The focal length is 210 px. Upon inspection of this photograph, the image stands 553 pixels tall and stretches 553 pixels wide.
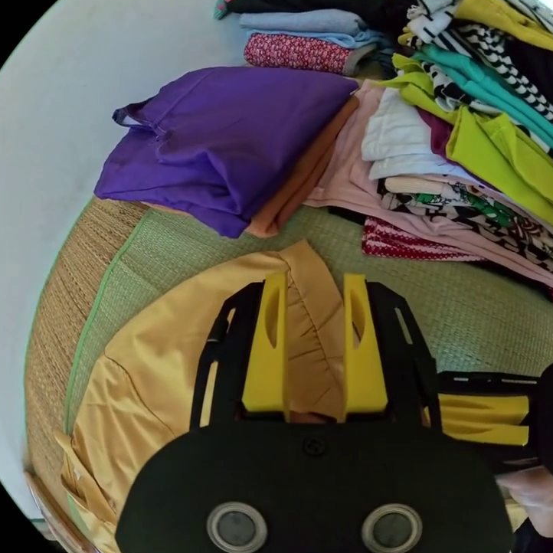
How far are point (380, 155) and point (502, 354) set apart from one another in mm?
316

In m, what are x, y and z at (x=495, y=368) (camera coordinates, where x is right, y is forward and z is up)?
(0.282, 0.166, -0.124)

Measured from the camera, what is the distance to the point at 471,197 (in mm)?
153

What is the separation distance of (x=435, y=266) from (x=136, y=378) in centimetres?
45.2

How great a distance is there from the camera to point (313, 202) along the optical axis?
0.29 metres

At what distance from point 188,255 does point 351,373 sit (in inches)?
11.89

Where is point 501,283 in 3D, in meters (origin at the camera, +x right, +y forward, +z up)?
(0.329, 0.201, -0.007)

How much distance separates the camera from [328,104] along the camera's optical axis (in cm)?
23.6

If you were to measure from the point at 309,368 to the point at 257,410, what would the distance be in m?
0.18

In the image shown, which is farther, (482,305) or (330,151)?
(330,151)

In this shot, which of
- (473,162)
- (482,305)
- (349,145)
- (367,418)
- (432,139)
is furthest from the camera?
(349,145)

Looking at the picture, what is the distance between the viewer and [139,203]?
38.7cm

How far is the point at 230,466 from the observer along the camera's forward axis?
0.04 meters

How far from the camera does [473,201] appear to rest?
6.03 inches

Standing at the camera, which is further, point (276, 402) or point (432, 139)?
point (432, 139)

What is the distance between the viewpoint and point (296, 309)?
0.834 feet

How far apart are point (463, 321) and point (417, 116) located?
26.6cm

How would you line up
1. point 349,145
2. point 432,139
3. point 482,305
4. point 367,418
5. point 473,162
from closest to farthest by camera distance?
point 367,418
point 473,162
point 432,139
point 482,305
point 349,145

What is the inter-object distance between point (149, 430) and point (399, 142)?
485 mm

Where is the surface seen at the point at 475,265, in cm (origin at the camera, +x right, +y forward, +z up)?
(28.4, 22.1, 1.9)

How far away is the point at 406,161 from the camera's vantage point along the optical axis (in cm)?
18.0

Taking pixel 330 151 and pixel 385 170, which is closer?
pixel 385 170

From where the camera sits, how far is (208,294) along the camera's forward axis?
0.28 metres
